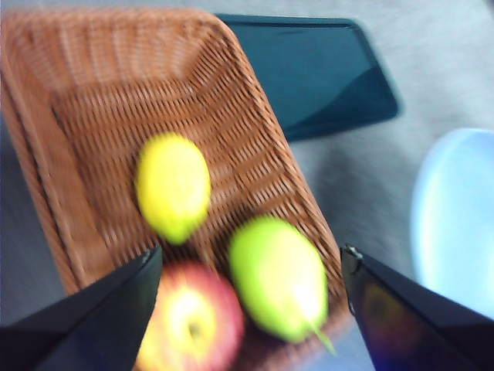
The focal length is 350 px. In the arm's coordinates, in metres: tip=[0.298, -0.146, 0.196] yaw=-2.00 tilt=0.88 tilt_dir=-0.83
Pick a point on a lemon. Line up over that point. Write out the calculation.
Lemon: pixel (174, 186)
Where the gripper would land: (156, 313)
Error right in the image ≈ -0.008 m, after correcting for the viewing angle (in raw pixels, the point is right of the landing spot)
Error up in the image ≈ 0.081 m
Image right, in the arm's axes = (cos(yaw), sin(yaw)) = (cos(-2.00), sin(-2.00)) = (-0.416, -0.909)
Image up, in the arm's axes = (-sin(yaw), cos(yaw)) = (0.909, -0.416)
Move = error right × image right + error up × image up = -0.008 × (-0.416, -0.909) + 0.081 × (0.909, -0.416) = (0.077, -0.026) m
New position = tip + move = (0.298, -0.146) + (0.077, -0.026) = (0.375, -0.172) m
Length of the move = √(0.077² + (-0.026)²) = 0.081 m
Lined up to begin with (within 0.02 m)? 0.081 ≥ 0.02, so no
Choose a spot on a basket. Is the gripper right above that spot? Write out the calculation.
Basket: pixel (86, 86)
Where the gripper would land: (156, 313)
Error right in the image ≈ -0.082 m
Error up in the image ≈ 0.180 m
Image right, in the arm's axes = (cos(yaw), sin(yaw)) = (cos(-2.00), sin(-2.00)) = (-0.416, -0.909)
Image up, in the arm's axes = (-sin(yaw), cos(yaw)) = (0.909, -0.416)
Move = error right × image right + error up × image up = -0.082 × (-0.416, -0.909) + 0.180 × (0.909, -0.416) = (0.198, 0.000) m
New position = tip + move = (0.298, -0.146) + (0.198, 0.000) = (0.496, -0.146) m
Length of the move = √(0.198² + 0.000²) = 0.198 m
Lined up (within 0.02 m)? 0.198 ≥ 0.02, so no
